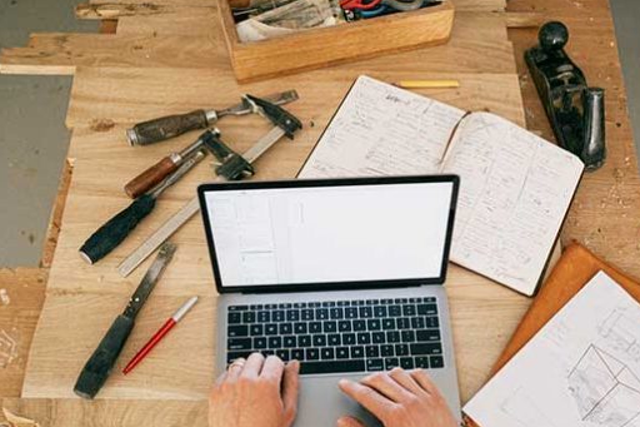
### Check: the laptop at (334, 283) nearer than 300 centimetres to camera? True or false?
True.

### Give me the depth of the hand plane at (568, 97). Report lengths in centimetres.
Approx. 160.1 centimetres.

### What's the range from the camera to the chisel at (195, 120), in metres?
Approx. 1.559 metres.

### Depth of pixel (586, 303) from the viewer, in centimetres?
Approx. 145.2 centimetres.

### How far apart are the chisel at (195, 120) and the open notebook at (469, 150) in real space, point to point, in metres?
Approx. 0.380 metres.

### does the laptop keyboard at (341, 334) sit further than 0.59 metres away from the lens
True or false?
True.

